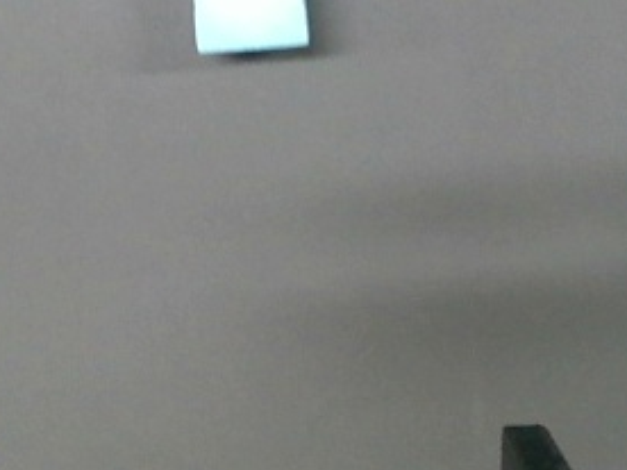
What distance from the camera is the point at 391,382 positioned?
22.07 inches

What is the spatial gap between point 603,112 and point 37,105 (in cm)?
33.6

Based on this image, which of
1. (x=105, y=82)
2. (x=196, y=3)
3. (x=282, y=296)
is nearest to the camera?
(x=196, y=3)

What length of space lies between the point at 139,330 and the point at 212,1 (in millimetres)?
211

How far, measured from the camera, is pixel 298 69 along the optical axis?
51.2 cm

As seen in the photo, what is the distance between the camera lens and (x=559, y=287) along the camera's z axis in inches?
21.50

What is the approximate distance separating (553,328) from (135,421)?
26.7cm

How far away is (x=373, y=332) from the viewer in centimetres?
55.2

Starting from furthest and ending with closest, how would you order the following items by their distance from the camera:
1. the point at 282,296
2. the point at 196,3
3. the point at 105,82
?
the point at 282,296 → the point at 105,82 → the point at 196,3

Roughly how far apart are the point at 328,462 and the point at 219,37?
0.278 metres

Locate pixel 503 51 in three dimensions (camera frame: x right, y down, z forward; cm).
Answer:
(11.1, -10.8, 51.0)

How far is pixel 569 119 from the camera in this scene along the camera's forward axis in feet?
1.708

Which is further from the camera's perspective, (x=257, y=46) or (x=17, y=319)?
(x=17, y=319)

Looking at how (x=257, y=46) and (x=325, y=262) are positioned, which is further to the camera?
(x=325, y=262)

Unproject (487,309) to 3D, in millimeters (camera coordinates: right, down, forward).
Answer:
(107, 45, 549)

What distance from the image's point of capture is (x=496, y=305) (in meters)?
0.549

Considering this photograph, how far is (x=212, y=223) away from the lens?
534mm

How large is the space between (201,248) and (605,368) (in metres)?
0.262

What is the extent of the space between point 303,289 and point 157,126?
0.435 ft

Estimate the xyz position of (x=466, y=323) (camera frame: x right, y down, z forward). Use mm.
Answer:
(94, 54, 551)

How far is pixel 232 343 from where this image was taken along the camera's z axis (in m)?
0.553

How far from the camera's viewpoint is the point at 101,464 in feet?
1.876
